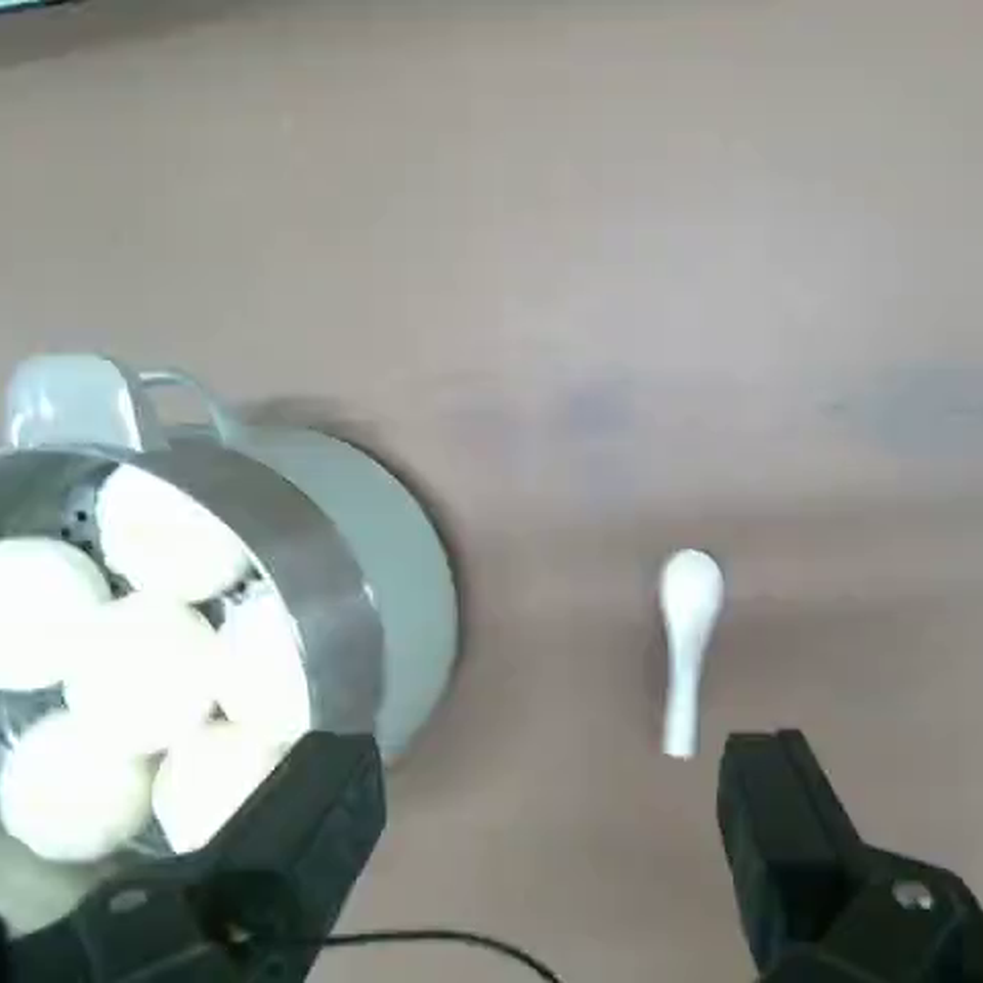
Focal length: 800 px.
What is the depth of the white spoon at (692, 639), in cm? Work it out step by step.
True size ≈ 13.2 cm
Endpoints: (692, 551), (692, 754)
Apparent size = 754 − 551 = 203 px
Depth = focal length × true size ÷ apparent size = 800 × 13.2 ÷ 203 = 52.0 cm
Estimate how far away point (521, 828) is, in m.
0.555
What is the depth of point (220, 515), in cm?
34.2
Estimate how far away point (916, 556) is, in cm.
50.2
